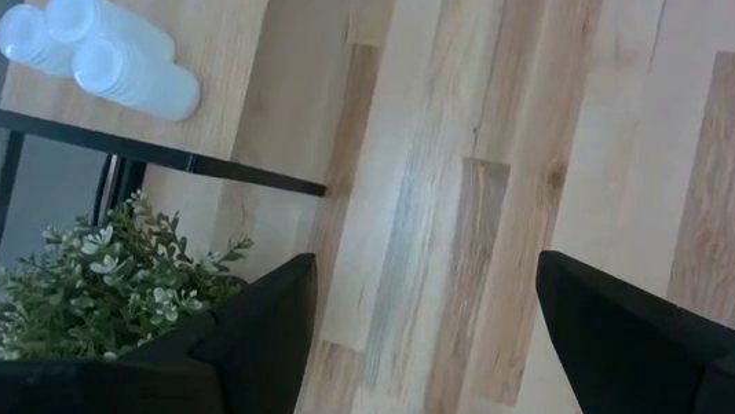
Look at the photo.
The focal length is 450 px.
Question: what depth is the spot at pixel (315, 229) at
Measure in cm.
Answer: ~40.6 cm

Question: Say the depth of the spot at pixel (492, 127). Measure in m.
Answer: ~0.367 m

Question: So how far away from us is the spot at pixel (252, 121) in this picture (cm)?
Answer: ~43.1 cm

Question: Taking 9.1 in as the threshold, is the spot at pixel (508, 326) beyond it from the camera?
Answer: yes

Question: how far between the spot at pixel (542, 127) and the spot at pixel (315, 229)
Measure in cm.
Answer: ~21.3 cm

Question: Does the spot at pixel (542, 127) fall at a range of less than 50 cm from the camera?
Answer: yes

